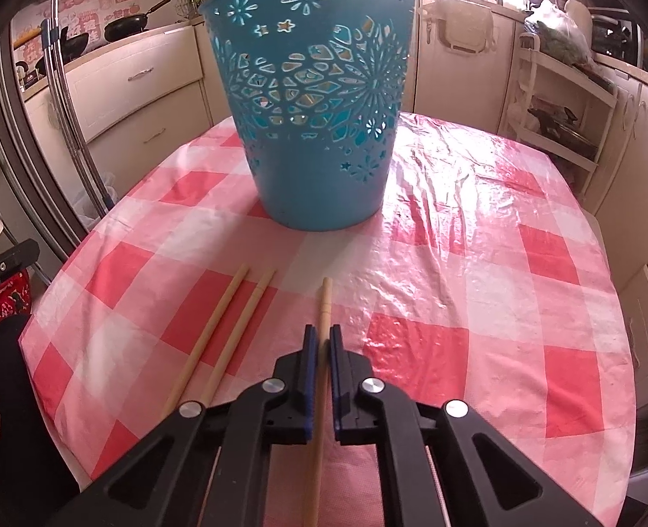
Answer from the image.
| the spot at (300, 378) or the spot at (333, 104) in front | the spot at (300, 378) |
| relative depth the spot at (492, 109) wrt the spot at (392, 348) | 646 millimetres |
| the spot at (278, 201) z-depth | 172 millimetres |
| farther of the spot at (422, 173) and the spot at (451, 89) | the spot at (451, 89) |
